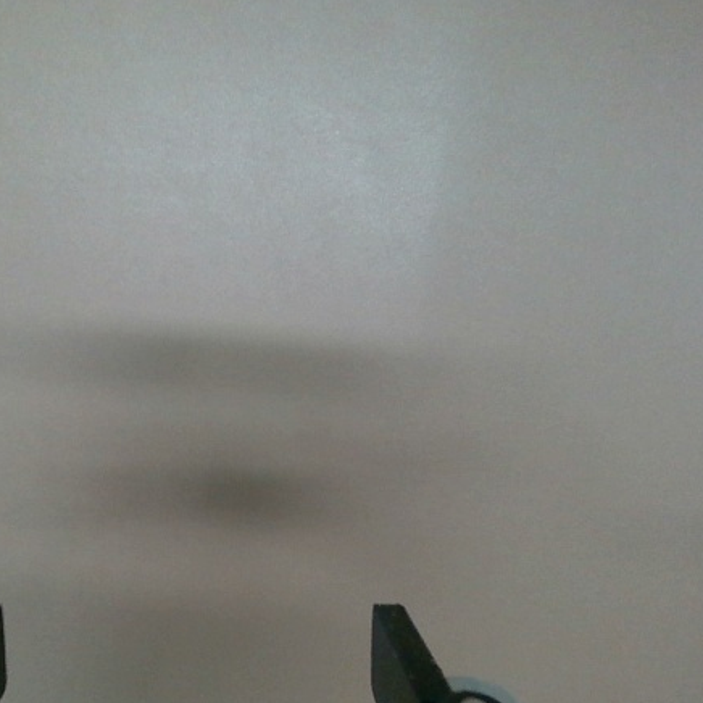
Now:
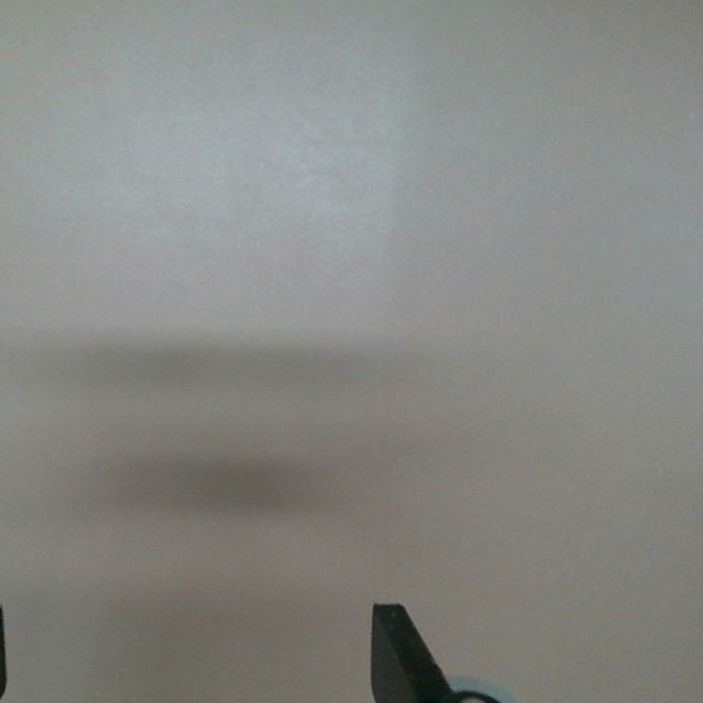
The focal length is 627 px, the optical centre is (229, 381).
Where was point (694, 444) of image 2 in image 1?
out of view
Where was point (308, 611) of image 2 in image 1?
[311, 639]
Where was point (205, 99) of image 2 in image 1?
[228, 49]
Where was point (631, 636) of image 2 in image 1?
[677, 692]
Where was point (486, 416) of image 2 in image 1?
[527, 433]
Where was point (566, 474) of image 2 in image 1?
[615, 505]
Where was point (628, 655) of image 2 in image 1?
out of view
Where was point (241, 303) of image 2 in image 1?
[255, 288]
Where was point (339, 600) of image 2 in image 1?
[346, 629]
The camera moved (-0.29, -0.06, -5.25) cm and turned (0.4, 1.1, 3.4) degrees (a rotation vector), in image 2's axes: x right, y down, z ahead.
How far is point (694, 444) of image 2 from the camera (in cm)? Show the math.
Same point in image 1: out of view, so can't triangulate
Depth ~ 43.9 cm
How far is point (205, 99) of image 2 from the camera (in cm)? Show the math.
Same point in image 1: (228, 49)
Lens distortion: small
Without the rotation = (228, 49) rotated by (-0.4, -1.1, -3.4) degrees = (196, 55)
Disparity in y = 55 - 99 = -44 px
Pixels from centre = 55 - 381 = -326 px
Depth = (focal length * move down - pixels from centre * move ahead) / disparity = (627 * (-0.06) - (-326) * (-5.25)) / (-44) = (-37.62 - 1711.5) / (-44) = -1749.12 / (-44) = 39.8 cm
